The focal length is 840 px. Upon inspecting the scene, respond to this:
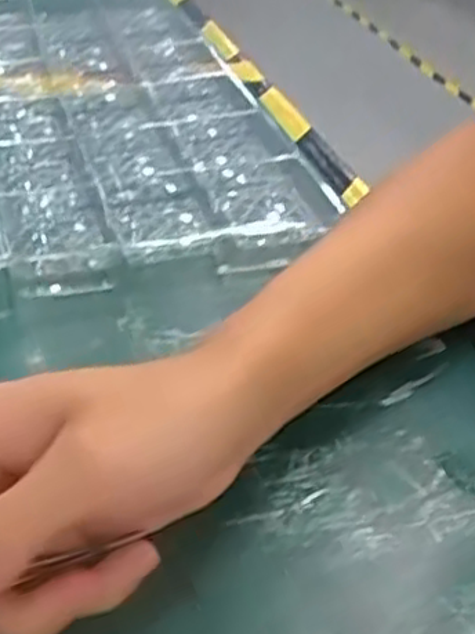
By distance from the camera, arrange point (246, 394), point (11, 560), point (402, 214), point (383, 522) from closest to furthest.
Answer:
point (11, 560)
point (246, 394)
point (383, 522)
point (402, 214)

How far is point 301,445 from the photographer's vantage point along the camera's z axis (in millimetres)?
338

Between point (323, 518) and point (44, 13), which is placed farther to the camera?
point (44, 13)

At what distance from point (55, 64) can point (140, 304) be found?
0.326 metres

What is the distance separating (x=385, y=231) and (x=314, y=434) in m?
0.091

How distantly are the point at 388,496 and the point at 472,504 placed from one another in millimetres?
32

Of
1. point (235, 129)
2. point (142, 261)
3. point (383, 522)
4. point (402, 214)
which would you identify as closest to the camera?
point (383, 522)

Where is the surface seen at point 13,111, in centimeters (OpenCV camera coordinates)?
(-15.5, -14.1, 58.5)

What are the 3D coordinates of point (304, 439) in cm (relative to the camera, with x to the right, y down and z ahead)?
(2.7, 5.0, 34.1)

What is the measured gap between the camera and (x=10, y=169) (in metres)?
0.512

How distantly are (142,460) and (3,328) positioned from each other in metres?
0.182

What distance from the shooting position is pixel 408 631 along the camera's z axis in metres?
0.269

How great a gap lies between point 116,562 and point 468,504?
14.3cm

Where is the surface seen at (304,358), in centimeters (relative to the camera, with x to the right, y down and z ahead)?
(2.3, 1.5, 30.0)

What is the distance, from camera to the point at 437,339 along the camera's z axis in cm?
39.7

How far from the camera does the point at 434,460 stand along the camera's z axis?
339 millimetres

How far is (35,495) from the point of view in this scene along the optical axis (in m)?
0.220

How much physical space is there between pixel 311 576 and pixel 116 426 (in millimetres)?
98

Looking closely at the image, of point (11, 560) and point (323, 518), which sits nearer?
point (11, 560)

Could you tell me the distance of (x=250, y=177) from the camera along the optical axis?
50.4 cm

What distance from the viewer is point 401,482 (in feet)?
1.075

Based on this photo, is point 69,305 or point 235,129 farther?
point 235,129

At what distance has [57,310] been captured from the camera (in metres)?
0.401
